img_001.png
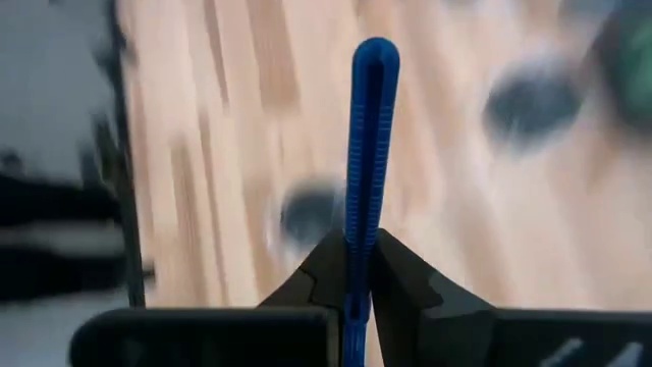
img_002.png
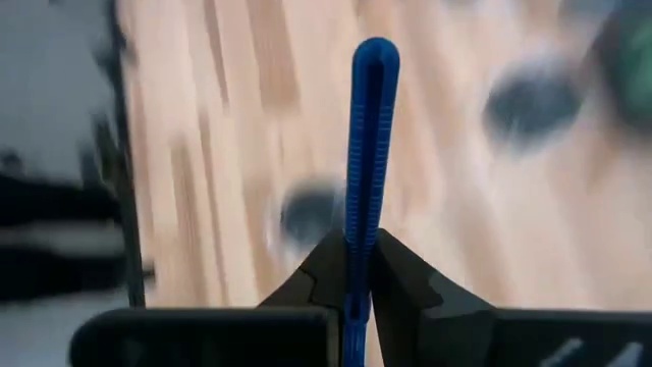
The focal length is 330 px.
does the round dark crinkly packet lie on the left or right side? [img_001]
right
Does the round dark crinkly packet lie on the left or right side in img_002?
right
